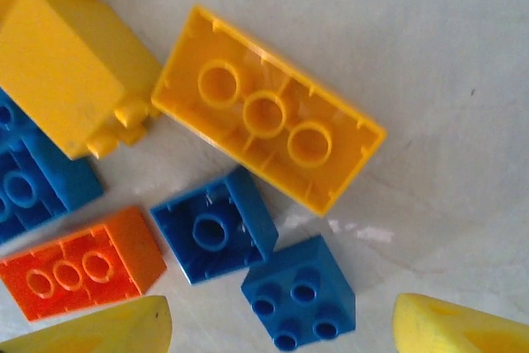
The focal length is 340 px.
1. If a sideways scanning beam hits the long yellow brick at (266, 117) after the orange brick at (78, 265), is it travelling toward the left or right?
right
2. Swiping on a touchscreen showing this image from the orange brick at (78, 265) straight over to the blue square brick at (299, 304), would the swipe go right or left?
right
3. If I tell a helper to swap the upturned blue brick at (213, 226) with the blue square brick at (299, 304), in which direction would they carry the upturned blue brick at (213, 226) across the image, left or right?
right
